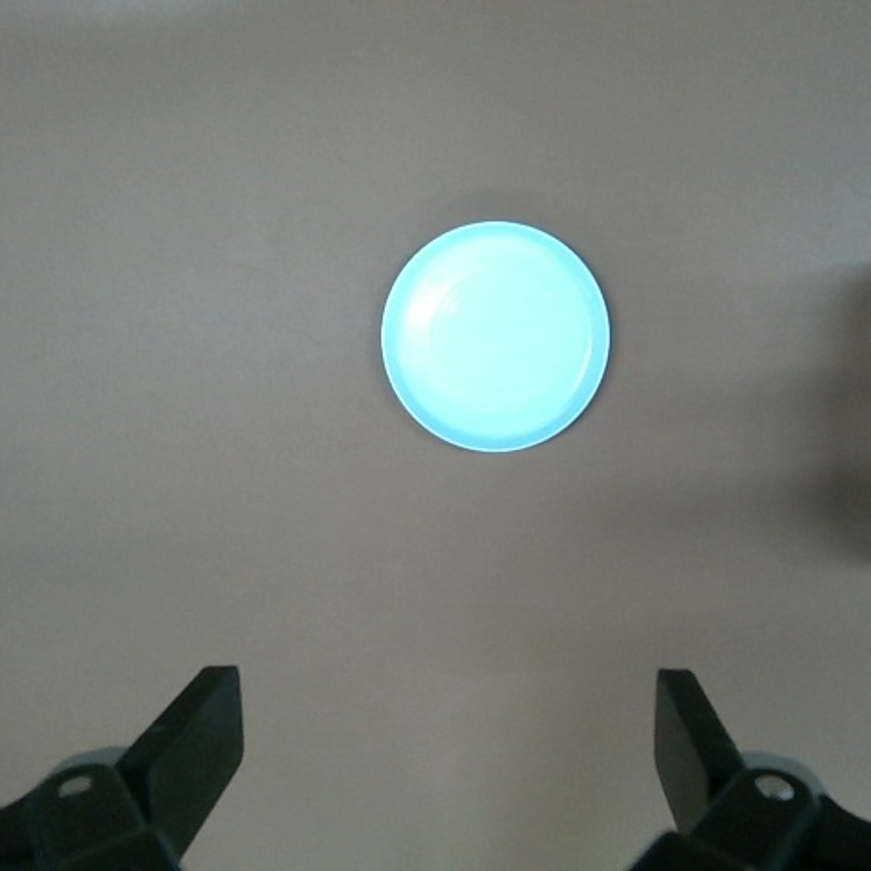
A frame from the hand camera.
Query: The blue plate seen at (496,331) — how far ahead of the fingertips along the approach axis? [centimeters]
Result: 42.8 cm
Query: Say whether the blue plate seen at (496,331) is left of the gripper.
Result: nope
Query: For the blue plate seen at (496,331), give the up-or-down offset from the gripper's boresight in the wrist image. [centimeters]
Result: up 11.8 cm
